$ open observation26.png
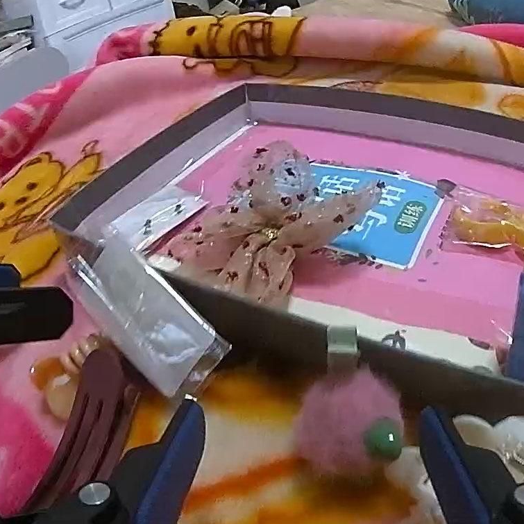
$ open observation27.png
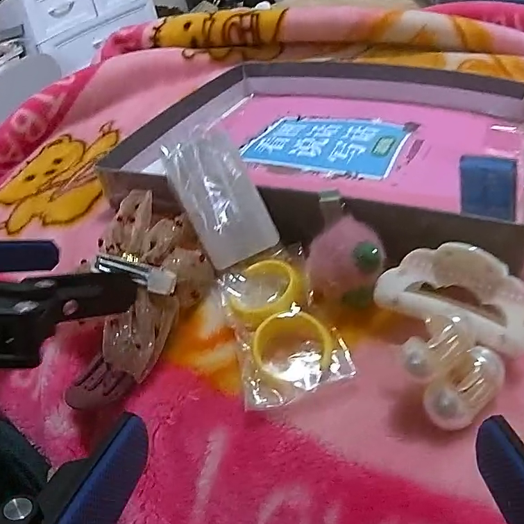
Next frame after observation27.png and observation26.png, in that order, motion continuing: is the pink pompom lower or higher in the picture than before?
Lower.

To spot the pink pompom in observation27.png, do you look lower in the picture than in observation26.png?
No.

